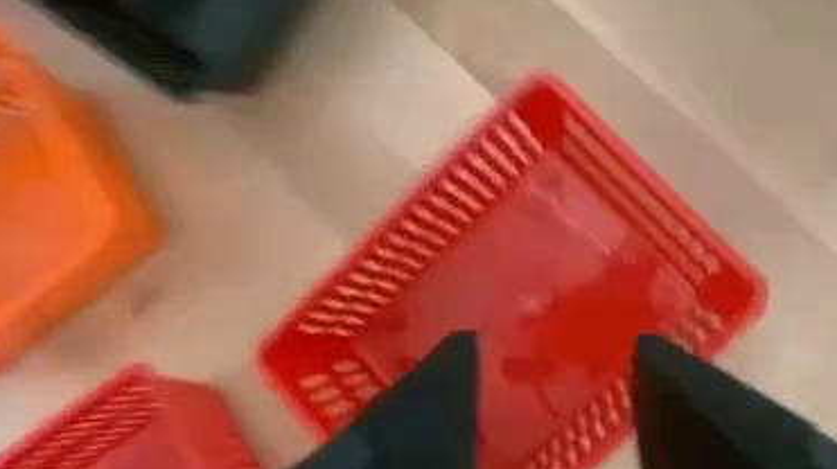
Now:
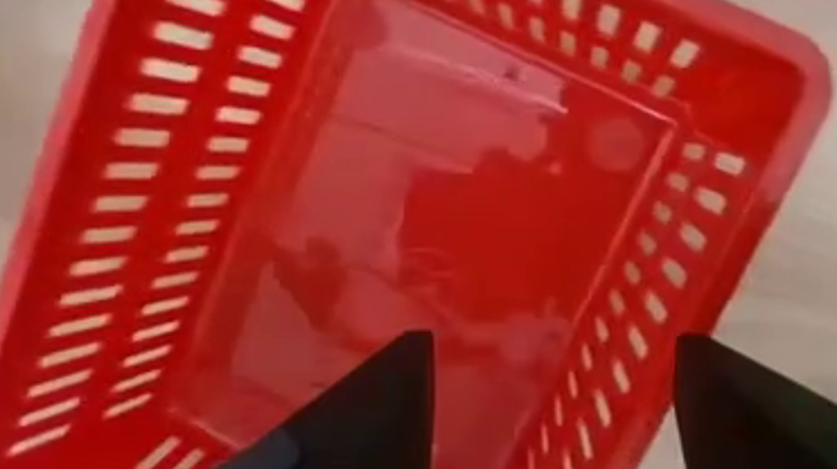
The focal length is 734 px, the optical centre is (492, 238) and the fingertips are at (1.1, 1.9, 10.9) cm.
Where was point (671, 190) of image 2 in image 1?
[683, 326]
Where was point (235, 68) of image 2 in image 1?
[487, 183]
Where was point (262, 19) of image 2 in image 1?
[509, 163]
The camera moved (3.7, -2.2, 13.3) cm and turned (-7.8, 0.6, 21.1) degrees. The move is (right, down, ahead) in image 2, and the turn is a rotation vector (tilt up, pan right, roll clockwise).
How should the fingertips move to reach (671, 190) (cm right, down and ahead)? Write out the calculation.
Match in image 1: (683, 326)
Lens distortion: small
With the camera's turn undone = (683, 326) rotated by (7.8, -0.6, -21.1) degrees = (675, 155)
Disparity in y = 155 − 190 = -35 px
Pixels from centre = 155 − 238 = -83 px
Depth = (focal length × move down − pixels from centre × move ahead) ÷ disparity = (734 × (-2.2) − (-83) × 13.3) ÷ (-35) = (-1614.8 − (-1103.9)) ÷ (-35) = -510.9 ÷ (-35) = 14.6 cm
Right of the camera = (x − centre x) × depth ÷ focal length = (671 − 492) × 14.6 ÷ 734 = 3.6 cm
Down from the camera = (y − centre y) × depth ÷ focal length = (190 − 238) × 14.6 ÷ 734 = -1.0 cm
Offset = (right, down, depth) − fingertips = (3.6, -1.0, 14.6) − (1.1, 1.9, 10.9) = (2.5, -2.9, 3.7) cm
Between the fingers? no
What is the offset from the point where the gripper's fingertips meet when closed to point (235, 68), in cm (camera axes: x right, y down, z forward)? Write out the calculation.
Match in image 1: (487, 183)
Lens distortion: small
With the camera's turn undone = (487, 183) rotated by (7.8, -0.6, -21.1) degrees = (441, 90)
Disparity in x = 441 − 235 = 206 px
Pixels from centre = 441 − 492 = -51 px
Depth = (focal length × move right − pixels from centre × move ahead) ÷ disparity = (734 × 3.7 − (-51) × 13.3) ÷ 206 = (2715.8 − (-678.3)) ÷ 206 = 3394.1 ÷ 206 = 16.5 cm
Right of the camera = (x − centre x) × depth ÷ focal length = (235 − 492) × 16.5 ÷ 734 = -5.8 cm
Down from the camera = (y − centre y) × depth ÷ focal length = (68 − 238) × 16.5 ÷ 734 = -3.8 cm
Offset = (right, down, depth) − fingertips = (-5.8, -3.8, 16.5) − (1.1, 1.9, 10.9) = (-6.9, -5.7, 5.6) cm
Between the fingers? no
